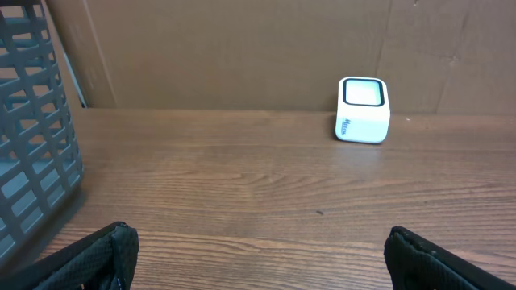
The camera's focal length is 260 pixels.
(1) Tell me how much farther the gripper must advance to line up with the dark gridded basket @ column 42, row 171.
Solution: 16.2 cm
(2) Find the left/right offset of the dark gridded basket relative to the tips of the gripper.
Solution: 22.9 cm to the left
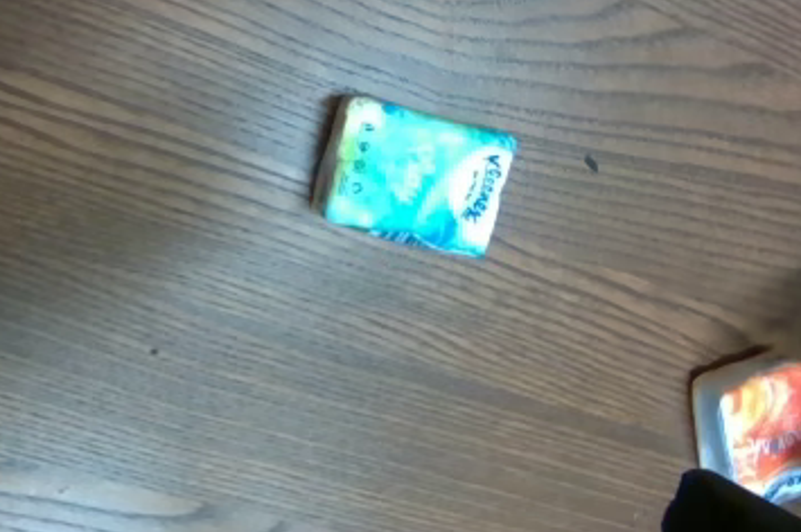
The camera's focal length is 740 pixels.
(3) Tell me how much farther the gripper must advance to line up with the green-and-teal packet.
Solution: 21.0 cm
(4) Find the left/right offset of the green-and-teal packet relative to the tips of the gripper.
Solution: 4.0 cm to the right
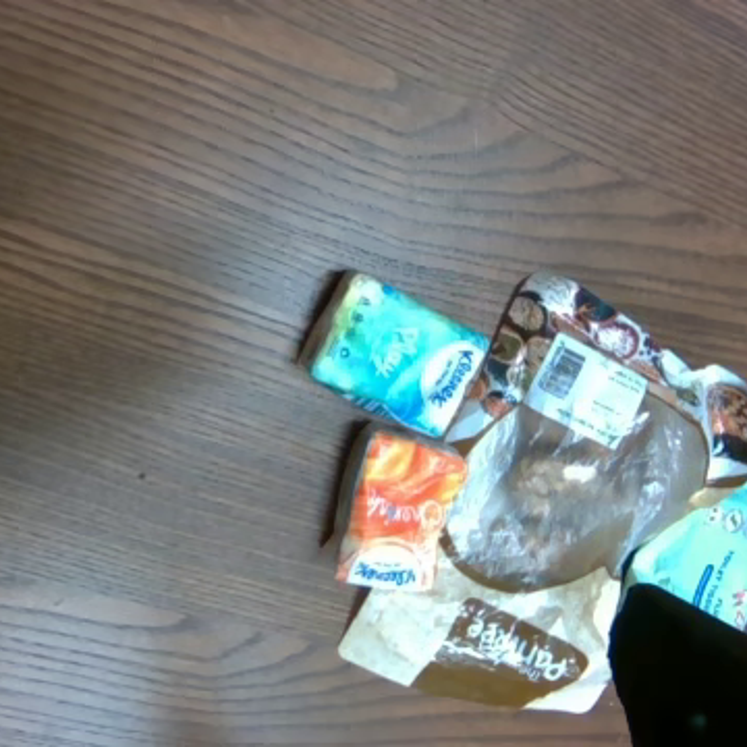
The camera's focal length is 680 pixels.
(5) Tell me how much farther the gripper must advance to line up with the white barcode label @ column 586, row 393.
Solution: 21.8 cm
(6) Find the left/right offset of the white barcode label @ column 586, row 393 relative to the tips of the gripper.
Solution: 14.5 cm to the right
